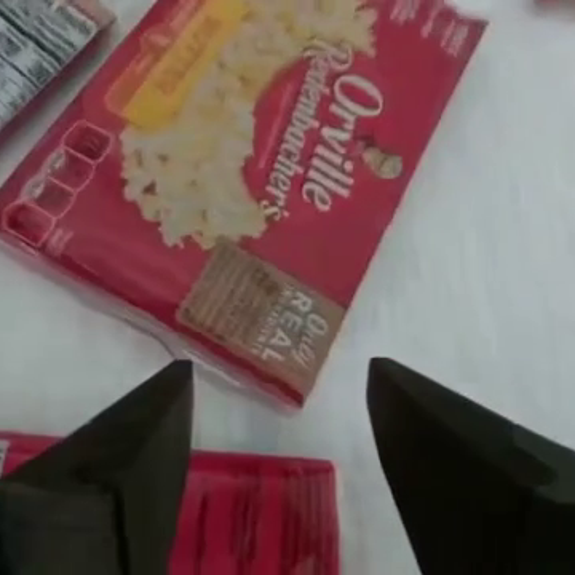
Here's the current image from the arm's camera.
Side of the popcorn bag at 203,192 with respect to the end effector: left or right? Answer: For the popcorn bag at 203,192, it's left.
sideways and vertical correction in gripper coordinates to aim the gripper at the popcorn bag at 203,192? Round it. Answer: You'd move 2 centimetres left and 3 centimetres up.
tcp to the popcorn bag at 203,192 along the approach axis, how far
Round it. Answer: 6 centimetres ahead.
